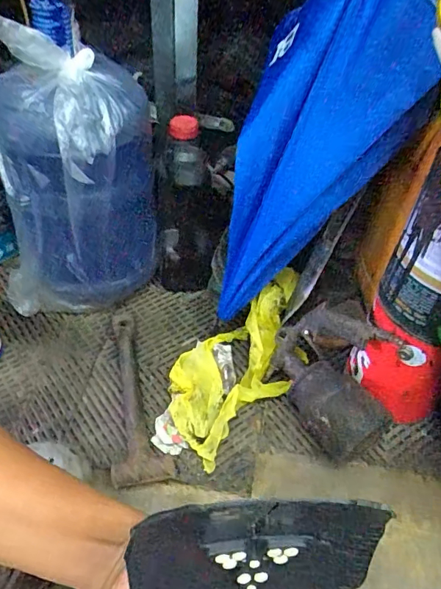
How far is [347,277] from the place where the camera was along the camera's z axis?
92.9cm

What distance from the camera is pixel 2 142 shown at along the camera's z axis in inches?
26.78

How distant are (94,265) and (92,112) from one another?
0.882 ft

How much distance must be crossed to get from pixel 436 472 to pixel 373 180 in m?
0.464

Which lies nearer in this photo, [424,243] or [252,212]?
[424,243]

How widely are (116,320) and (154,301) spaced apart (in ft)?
0.325

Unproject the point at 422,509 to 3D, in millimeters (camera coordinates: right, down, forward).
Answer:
(295, 317, 646)

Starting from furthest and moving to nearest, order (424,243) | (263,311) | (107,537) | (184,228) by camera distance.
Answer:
(184,228), (263,311), (424,243), (107,537)

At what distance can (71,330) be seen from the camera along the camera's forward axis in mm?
860

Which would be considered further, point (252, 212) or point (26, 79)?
point (252, 212)

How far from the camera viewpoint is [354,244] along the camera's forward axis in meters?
0.896

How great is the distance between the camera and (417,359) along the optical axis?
25.13 inches

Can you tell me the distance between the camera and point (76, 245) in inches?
30.62

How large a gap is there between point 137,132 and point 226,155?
0.357m

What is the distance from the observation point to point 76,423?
71.9 cm

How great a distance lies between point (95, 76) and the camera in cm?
70.0

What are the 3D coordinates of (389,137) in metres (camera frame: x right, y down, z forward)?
(0.240, -0.221, 0.676)

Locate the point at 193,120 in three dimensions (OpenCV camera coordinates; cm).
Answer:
(-5.1, -31.6, 85.5)

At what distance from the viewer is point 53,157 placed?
668 mm

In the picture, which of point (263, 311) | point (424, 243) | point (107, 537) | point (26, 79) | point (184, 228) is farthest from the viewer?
point (184, 228)

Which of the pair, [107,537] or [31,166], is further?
[31,166]

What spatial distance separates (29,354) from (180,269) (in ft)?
1.097

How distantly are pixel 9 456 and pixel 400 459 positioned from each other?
0.625 metres
